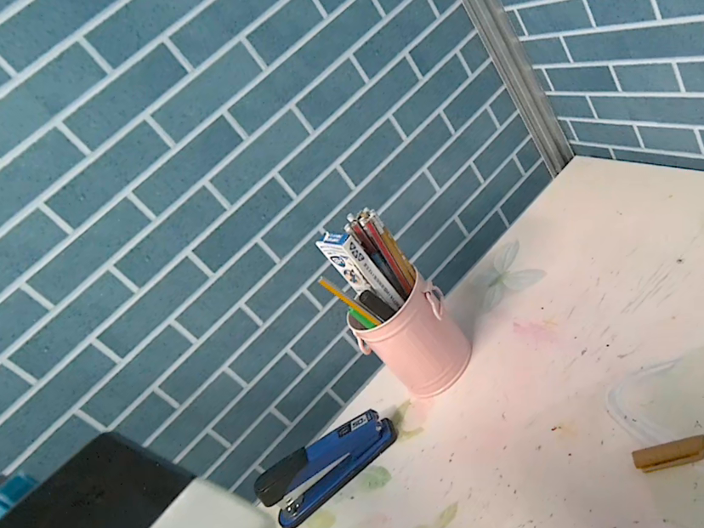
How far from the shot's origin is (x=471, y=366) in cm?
63.2

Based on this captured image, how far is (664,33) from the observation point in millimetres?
535

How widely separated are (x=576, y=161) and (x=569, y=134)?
0.146 feet

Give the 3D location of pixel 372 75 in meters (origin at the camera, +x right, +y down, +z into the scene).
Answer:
(0.032, -0.215, 0.714)

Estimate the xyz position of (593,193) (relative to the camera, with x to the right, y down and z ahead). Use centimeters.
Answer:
(31.5, -8.5, 69.7)

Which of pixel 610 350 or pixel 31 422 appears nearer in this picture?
pixel 610 350

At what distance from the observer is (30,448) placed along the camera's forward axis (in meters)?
0.664

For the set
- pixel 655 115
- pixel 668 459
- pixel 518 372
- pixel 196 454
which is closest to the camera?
pixel 668 459

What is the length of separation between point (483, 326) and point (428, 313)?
0.100 metres

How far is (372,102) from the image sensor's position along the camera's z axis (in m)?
0.721

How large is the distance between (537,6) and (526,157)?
0.213 meters

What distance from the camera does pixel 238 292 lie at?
27.95 inches

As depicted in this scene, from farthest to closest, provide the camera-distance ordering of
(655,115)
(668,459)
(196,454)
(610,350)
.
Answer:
(196,454), (655,115), (610,350), (668,459)

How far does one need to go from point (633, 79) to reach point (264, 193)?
0.445 m

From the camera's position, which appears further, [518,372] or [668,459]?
[518,372]

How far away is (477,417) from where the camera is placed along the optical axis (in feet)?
1.890

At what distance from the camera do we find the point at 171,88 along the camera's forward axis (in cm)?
64.1

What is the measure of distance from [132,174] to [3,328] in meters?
0.181

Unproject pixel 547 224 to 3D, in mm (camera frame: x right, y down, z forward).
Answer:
(260, -49, 718)

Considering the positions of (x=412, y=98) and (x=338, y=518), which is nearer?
(x=338, y=518)

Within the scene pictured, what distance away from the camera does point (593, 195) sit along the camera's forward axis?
69.7 cm

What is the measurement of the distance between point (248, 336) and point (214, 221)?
13.4 cm

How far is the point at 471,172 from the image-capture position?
2.604ft
